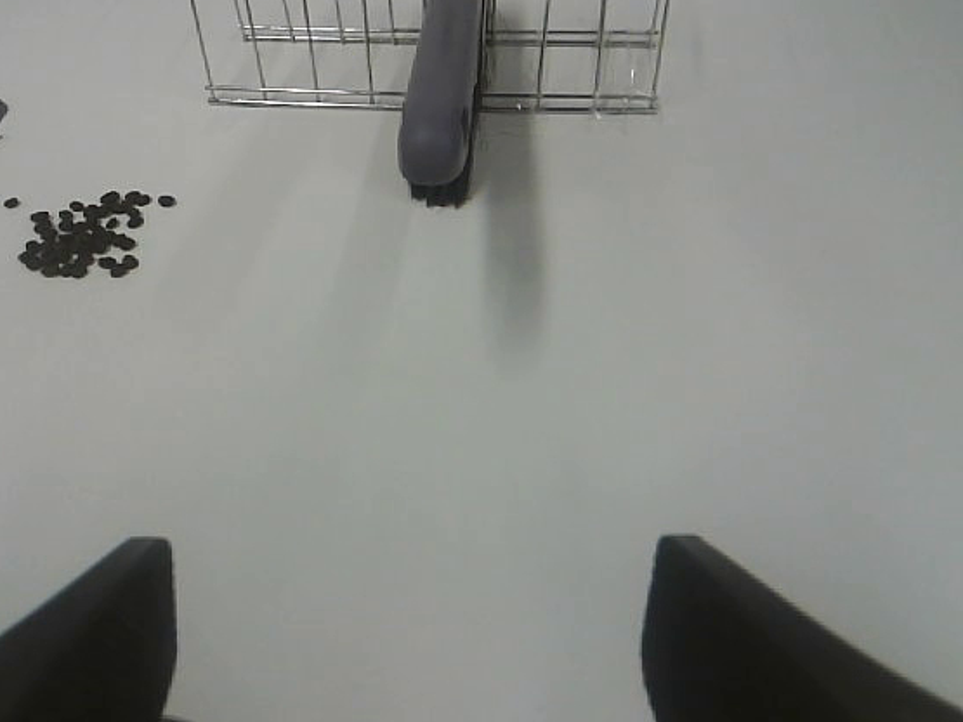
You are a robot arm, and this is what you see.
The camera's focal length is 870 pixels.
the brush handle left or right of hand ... right
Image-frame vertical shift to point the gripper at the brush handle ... up
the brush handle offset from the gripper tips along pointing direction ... 10 inches
